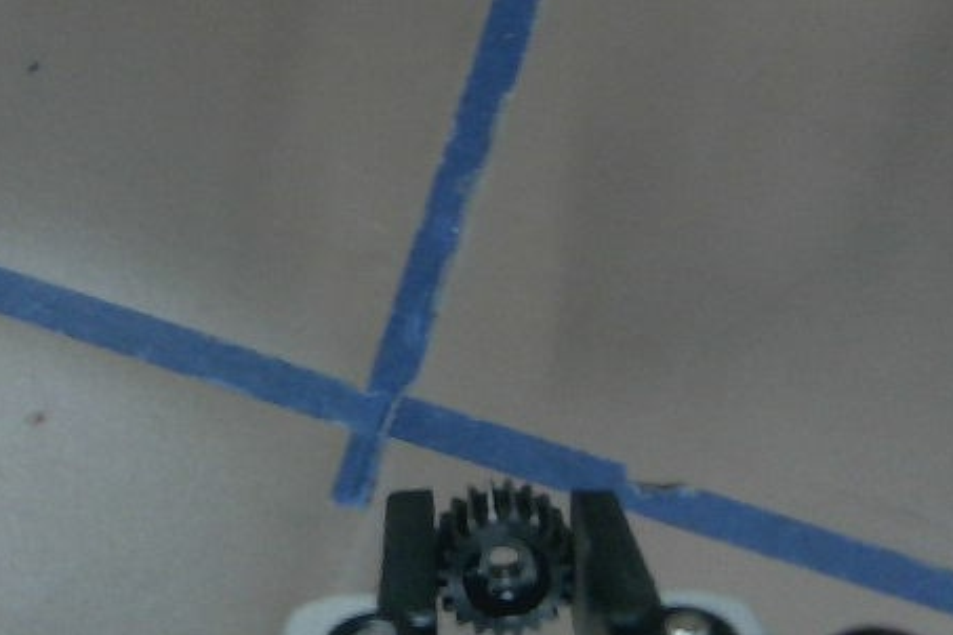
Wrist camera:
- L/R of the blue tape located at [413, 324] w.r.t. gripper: left
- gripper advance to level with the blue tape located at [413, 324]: 5.7 cm
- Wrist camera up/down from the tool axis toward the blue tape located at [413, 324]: up
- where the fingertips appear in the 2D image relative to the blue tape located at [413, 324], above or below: below
